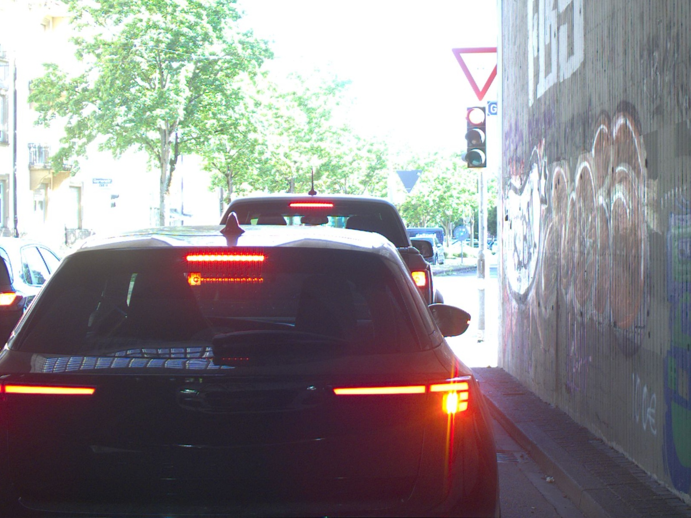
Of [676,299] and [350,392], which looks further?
[676,299]

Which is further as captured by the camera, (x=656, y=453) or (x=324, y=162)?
(x=324, y=162)

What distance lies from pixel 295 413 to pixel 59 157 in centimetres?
6111

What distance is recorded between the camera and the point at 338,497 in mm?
4465

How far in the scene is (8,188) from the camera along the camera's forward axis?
58.8 m

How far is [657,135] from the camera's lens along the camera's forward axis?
8.64 m

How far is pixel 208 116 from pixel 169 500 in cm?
5288

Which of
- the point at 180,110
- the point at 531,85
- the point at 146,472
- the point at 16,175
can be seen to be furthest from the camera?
the point at 16,175

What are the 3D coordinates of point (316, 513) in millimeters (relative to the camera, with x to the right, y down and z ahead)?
(-86, 752, 4399)

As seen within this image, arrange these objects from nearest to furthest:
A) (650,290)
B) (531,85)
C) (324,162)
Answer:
(650,290)
(531,85)
(324,162)

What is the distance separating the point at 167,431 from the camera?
432 cm

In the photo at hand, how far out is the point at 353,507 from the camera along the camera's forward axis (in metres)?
4.42

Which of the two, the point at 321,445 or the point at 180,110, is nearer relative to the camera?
the point at 321,445

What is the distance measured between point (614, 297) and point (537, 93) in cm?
413

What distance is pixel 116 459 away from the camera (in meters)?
4.43

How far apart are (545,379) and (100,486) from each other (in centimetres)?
922

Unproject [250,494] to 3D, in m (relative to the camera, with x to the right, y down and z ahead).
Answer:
(-0.28, 0.69, 4.35)

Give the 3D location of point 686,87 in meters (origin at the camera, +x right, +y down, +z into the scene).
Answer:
(1.81, -0.90, 7.85)

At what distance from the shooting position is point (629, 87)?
9.46 m

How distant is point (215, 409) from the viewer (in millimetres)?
4360

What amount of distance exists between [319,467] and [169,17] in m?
50.1

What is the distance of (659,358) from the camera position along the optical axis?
8.57 metres

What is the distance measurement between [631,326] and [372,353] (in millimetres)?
5224
